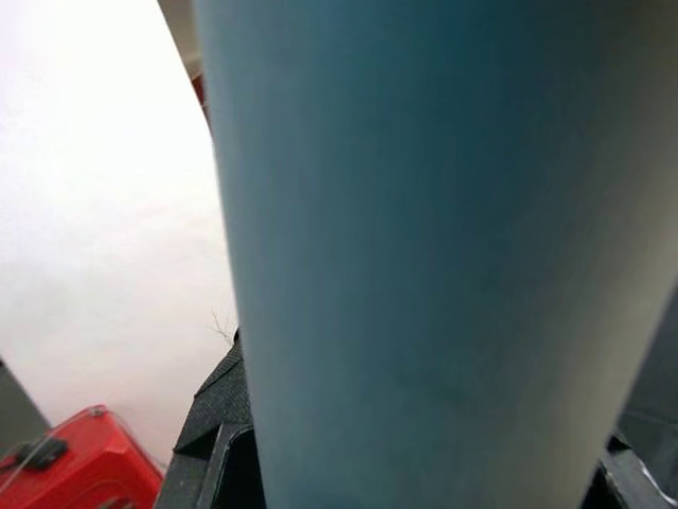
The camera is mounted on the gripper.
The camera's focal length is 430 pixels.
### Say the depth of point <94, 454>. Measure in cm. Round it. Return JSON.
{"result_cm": 80}

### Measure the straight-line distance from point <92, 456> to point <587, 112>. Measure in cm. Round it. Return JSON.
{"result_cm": 98}

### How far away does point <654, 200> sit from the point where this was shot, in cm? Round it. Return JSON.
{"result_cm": 4}

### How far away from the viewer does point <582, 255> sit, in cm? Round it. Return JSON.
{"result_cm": 4}

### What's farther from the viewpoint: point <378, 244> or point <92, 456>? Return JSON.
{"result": "point <92, 456>"}

